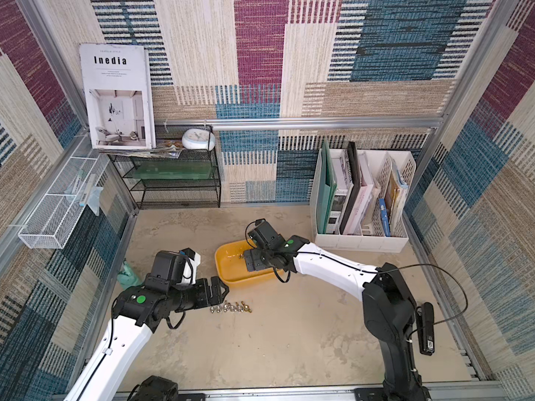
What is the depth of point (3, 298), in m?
0.631
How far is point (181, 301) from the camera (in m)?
0.607
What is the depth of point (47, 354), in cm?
76.4
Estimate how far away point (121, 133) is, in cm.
81.1
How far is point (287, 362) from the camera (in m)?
0.832
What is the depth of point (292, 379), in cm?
80.0
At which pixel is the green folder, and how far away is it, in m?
(327, 191), 0.856 m
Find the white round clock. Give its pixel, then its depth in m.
(192, 138), 0.918 m
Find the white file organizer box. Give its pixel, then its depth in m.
(364, 197), 0.958 m
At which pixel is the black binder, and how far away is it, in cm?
(351, 146), 97.2 cm
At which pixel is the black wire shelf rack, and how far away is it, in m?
(152, 175), 0.951 m
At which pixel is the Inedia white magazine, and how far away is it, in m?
(121, 115), 0.800 m
